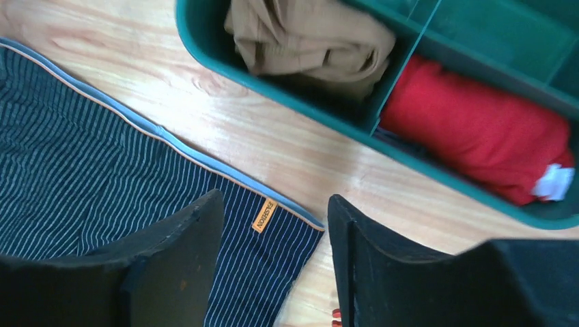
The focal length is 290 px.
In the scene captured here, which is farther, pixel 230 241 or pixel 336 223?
pixel 230 241

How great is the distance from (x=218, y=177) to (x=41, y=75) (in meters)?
0.171

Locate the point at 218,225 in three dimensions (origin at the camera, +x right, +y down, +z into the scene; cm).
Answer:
(-3.3, 3.1, 14.2)

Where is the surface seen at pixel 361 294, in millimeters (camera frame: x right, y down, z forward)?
(22, 39, 85)

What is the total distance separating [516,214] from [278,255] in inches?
6.83

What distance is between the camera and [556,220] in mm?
146

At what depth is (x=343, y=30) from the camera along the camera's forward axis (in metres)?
0.146

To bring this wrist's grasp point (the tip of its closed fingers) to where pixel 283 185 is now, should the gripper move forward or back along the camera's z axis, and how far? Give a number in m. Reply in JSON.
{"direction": "forward", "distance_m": 0.098}

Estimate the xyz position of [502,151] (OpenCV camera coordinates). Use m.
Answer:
(0.125, -0.006, 0.167)

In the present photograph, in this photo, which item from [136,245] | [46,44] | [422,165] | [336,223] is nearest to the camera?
[136,245]

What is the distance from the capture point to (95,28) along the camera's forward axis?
0.235m

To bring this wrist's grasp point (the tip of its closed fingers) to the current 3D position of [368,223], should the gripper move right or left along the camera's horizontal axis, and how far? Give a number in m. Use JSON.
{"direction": "right", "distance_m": 0.033}

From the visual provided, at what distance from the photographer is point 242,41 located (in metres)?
0.154

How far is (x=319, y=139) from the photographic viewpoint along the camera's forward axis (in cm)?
23.5

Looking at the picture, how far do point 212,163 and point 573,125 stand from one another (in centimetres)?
24.2

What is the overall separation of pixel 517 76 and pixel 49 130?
13.58 inches

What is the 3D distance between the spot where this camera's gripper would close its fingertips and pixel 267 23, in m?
0.089

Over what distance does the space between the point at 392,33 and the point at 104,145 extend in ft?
0.795

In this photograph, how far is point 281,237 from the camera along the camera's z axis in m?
0.252

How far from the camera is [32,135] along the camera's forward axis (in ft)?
0.844

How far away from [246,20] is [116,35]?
0.481 ft

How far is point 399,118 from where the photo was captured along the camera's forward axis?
0.576ft

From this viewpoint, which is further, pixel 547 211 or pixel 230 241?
pixel 230 241

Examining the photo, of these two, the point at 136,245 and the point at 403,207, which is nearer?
the point at 136,245

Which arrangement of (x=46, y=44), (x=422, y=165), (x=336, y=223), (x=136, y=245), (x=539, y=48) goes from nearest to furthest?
1. (x=136, y=245)
2. (x=336, y=223)
3. (x=422, y=165)
4. (x=539, y=48)
5. (x=46, y=44)

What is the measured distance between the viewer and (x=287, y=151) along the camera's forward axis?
24.0cm

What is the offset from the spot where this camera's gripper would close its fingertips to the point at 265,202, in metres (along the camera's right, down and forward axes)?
(-0.012, 0.017, 0.099)
